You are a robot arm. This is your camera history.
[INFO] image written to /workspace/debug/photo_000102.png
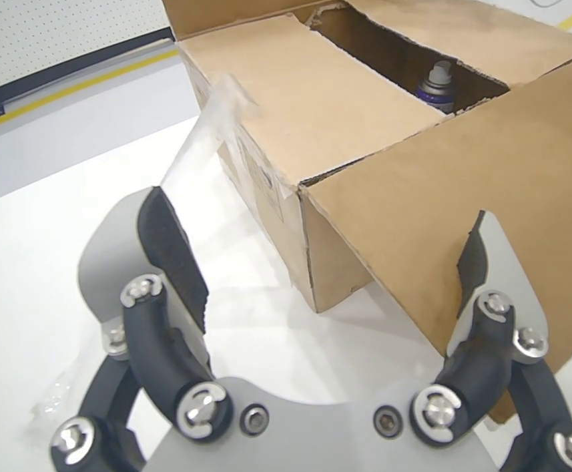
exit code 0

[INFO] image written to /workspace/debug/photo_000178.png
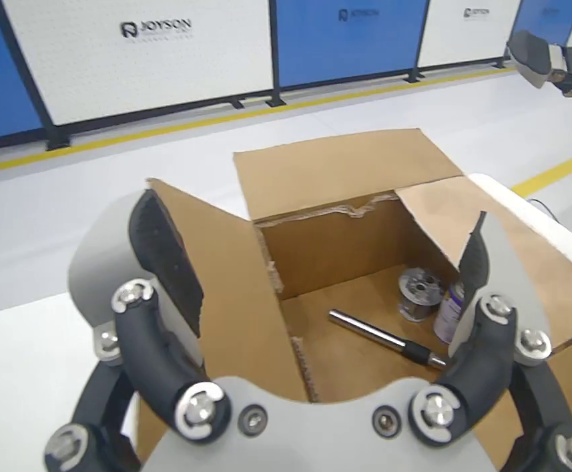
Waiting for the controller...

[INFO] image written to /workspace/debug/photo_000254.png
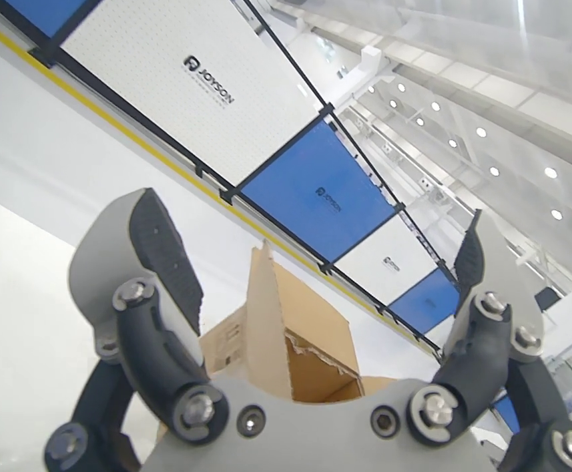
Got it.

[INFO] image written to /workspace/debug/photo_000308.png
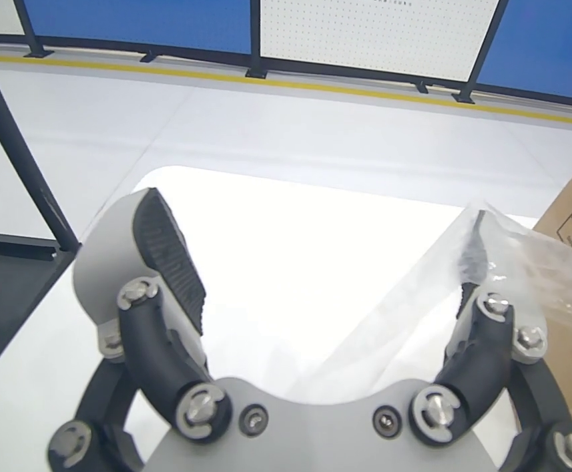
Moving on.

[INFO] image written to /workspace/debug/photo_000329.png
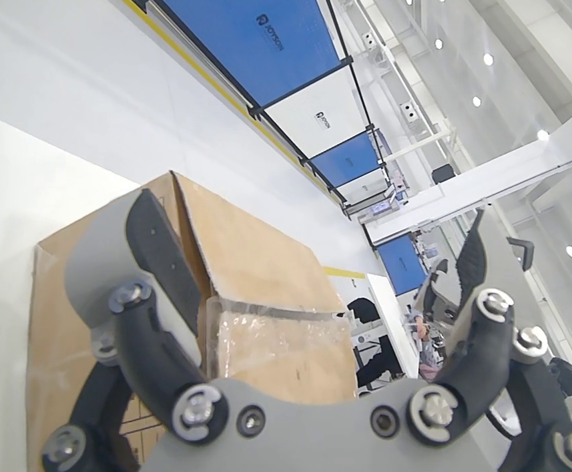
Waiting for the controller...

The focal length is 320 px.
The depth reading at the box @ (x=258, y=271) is 31.8 cm.
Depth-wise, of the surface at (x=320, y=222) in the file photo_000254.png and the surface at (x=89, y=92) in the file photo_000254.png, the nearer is the surface at (x=89, y=92) in the file photo_000254.png.
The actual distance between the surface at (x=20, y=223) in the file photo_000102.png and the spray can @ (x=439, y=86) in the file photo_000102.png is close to 50.2 cm.
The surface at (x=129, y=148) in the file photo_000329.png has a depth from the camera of 141.3 cm.
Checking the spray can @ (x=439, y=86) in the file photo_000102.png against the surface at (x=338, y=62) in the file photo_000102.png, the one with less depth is the surface at (x=338, y=62) in the file photo_000102.png.
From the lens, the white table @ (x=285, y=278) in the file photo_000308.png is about 28.5 cm away.
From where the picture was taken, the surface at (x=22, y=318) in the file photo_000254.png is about 39.7 cm away.
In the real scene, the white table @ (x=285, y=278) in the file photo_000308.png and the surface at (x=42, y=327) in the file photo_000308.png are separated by 18.5 cm, point to point.
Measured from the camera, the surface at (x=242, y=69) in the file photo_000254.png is 208.5 cm away.
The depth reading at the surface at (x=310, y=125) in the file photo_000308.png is 166.3 cm.
